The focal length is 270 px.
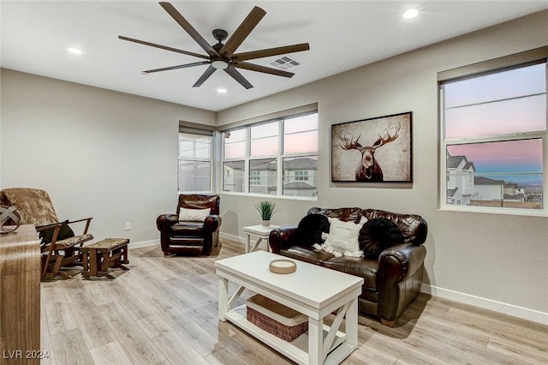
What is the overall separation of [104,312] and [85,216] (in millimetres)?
2433

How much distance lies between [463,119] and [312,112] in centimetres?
202

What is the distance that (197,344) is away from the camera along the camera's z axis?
2.04m

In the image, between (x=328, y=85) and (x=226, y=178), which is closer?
(x=328, y=85)

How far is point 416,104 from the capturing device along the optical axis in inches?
121

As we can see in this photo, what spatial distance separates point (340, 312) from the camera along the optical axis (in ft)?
6.32

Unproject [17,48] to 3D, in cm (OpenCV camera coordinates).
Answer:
(-298, -156, 312)

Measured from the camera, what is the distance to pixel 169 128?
17.3 feet

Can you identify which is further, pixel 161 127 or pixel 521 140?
pixel 161 127

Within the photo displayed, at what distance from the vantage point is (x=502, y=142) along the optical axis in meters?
2.66

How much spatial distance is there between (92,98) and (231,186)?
2.91 m

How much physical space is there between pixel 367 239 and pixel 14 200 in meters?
4.35

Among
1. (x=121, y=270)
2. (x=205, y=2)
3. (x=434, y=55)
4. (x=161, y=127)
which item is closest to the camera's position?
(x=205, y=2)

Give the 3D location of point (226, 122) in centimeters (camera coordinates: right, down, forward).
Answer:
(-103, -129, 579)

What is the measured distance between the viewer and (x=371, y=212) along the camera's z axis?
3168 mm

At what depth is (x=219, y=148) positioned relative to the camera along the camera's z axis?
6062 mm

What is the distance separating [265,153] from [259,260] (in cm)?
295

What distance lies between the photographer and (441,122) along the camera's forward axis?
2994 mm

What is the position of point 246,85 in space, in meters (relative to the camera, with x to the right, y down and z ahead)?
(-0.33, -1.14, 3.13)

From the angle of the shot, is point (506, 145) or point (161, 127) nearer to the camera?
point (506, 145)

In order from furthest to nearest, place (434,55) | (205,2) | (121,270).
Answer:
1. (121,270)
2. (434,55)
3. (205,2)

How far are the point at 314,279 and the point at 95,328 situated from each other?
6.13ft

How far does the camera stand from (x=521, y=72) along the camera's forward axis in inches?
102
